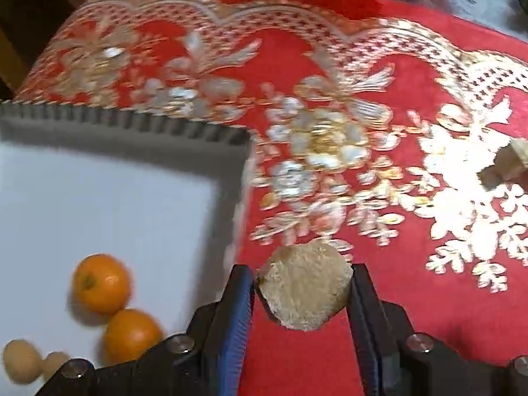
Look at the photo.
- Quick one: the pale tan peeled chunk at (x=304, y=279) narrower than 4 centimeters? (Y/N)
- Y
- If the pale tan peeled chunk at (x=304, y=279) is the reference, is the red gold-patterned cloth at (x=376, y=108) farther from the camera or closer?
- farther
- Left or right: which way does the white tray at (x=47, y=185) travel to reach the pale tan peeled chunk at (x=304, y=279) in this shot?
- right
- Which direction on screen, down or up, brings the pale tan peeled chunk at (x=304, y=279) to the white tray at (x=47, y=185)?
- up
- With the white tray at (x=47, y=185) as the destination, does the pale tan peeled chunk at (x=304, y=279) travel closer to the camera or farther from the camera?
- farther
